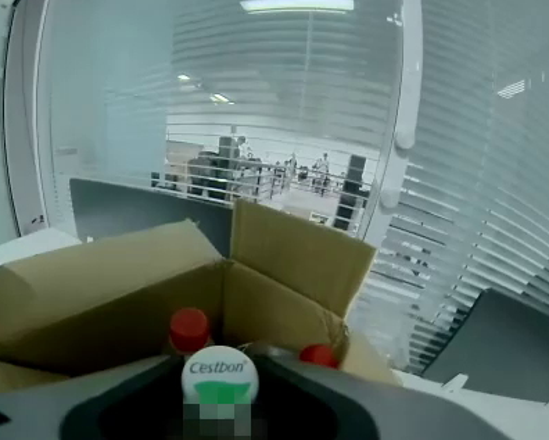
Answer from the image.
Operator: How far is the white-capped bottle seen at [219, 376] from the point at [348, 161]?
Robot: 39.4 cm
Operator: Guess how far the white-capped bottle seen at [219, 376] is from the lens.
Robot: That's 7.2 cm.
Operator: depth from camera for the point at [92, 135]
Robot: It's roughly 52.3 cm from the lens.
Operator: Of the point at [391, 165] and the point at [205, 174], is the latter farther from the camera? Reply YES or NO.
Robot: YES
